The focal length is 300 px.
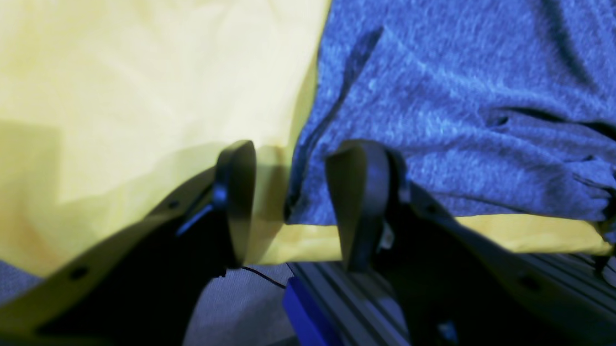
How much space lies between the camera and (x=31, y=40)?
10.8cm

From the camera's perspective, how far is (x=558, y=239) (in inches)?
10.49

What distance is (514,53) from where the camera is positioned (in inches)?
7.79

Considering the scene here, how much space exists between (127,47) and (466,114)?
18.1cm

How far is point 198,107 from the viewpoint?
13.5 centimetres

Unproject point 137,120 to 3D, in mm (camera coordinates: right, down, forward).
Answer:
(-72, -22, 126)

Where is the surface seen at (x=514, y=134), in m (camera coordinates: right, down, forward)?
(0.144, -0.027, 0.210)

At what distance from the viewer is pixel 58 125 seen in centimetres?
11.6

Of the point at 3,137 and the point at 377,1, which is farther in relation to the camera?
the point at 377,1

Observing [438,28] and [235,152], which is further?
[438,28]

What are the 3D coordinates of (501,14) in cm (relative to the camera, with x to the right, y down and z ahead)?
(12.0, -9.8, 18.6)

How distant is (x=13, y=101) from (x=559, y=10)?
29.7cm

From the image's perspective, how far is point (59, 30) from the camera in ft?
0.361

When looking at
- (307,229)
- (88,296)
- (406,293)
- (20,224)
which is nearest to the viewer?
(88,296)

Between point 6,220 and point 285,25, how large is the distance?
143 millimetres

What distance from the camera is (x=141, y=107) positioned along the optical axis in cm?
12.6

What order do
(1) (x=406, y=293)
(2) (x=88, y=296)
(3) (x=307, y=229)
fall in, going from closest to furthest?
1. (2) (x=88, y=296)
2. (1) (x=406, y=293)
3. (3) (x=307, y=229)

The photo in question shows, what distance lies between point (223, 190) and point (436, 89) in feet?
0.450

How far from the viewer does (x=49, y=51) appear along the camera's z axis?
11.0cm

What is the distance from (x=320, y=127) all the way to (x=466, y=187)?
0.350 ft

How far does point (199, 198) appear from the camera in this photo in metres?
0.086

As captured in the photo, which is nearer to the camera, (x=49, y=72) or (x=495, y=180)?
(x=49, y=72)

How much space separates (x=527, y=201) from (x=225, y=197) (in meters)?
0.226
